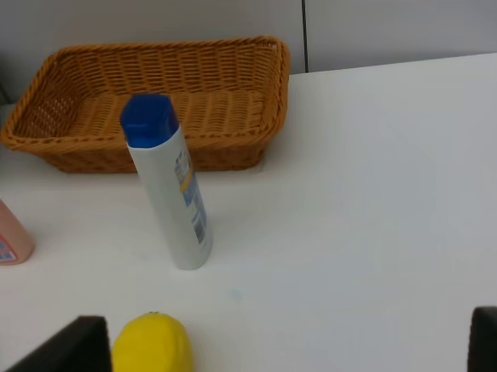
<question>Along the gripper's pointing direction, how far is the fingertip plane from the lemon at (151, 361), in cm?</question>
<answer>19.1cm</answer>
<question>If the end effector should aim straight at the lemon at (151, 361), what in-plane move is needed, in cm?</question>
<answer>left: 8.7cm; down: 16.0cm</answer>
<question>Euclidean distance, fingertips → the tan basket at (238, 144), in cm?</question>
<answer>38.9cm</answer>
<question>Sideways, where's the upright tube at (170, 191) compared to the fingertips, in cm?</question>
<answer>left: 8.2cm</answer>
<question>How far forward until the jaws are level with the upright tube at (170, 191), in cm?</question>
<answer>27.2cm</answer>
